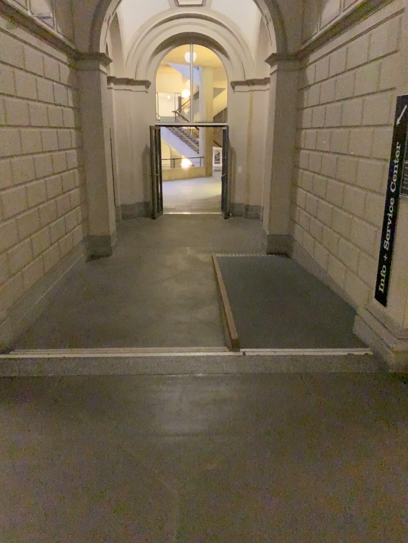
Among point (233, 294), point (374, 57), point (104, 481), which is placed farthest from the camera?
point (233, 294)

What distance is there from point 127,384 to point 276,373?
1005mm

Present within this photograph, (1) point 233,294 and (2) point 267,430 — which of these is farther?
(1) point 233,294

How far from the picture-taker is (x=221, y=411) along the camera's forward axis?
105 inches

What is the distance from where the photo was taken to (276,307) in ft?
14.8

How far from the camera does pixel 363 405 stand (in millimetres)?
2717

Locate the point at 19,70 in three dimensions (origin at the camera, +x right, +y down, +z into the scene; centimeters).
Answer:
(-179, -190, 439)

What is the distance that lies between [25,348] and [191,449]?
2346 mm

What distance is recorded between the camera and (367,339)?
138 inches

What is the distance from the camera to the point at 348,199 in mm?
4590

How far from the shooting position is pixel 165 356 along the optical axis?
3.30m

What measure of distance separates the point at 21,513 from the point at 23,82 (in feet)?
13.0

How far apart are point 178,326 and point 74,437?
236 cm

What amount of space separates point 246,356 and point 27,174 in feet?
9.76

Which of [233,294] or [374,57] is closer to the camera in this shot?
[374,57]

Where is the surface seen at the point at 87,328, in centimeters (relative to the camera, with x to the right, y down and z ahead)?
(-119, 65, 465)

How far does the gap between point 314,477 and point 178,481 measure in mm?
646

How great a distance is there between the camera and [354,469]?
2.20 metres

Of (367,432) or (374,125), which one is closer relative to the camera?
(367,432)

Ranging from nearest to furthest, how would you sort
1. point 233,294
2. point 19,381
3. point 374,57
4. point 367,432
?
point 367,432, point 19,381, point 374,57, point 233,294

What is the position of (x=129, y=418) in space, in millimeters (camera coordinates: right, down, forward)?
(-422, 876, 2598)

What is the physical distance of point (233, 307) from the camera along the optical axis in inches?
174

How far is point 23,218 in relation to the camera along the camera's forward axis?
180 inches
